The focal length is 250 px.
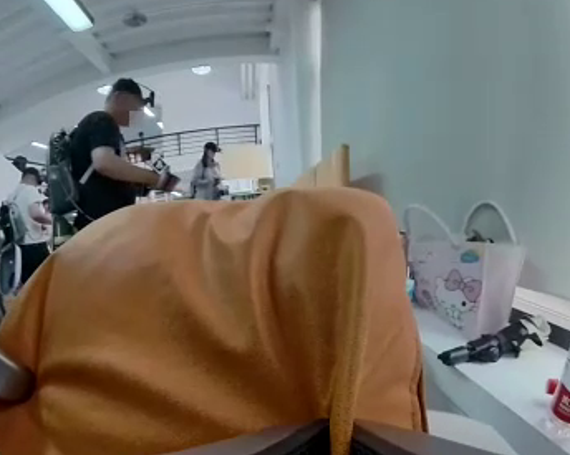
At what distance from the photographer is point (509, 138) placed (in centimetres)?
48.6

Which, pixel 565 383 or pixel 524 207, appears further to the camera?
pixel 524 207

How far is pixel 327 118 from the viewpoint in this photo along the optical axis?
1.671 metres

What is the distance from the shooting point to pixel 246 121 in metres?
4.248

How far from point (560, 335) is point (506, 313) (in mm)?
149

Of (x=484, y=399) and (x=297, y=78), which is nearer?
(x=484, y=399)

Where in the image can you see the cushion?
[209,333]

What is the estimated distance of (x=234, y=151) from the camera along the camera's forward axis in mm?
3722

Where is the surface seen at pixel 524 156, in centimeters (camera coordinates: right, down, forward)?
(56.5, -21.6, 45.2)

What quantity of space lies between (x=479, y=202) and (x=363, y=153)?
2.355 ft

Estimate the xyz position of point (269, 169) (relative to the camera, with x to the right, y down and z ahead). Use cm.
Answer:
(-23.5, -83.7, 373.6)

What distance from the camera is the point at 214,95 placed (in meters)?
4.225

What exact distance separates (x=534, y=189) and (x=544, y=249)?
0.495 feet

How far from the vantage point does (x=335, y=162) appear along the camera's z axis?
1.124 m

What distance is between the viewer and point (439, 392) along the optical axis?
40.4cm

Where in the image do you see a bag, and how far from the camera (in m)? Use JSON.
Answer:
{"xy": [469, 277], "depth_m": 0.482}

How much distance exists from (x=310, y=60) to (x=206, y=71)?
310.6 cm

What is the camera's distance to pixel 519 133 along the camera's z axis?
1.499ft
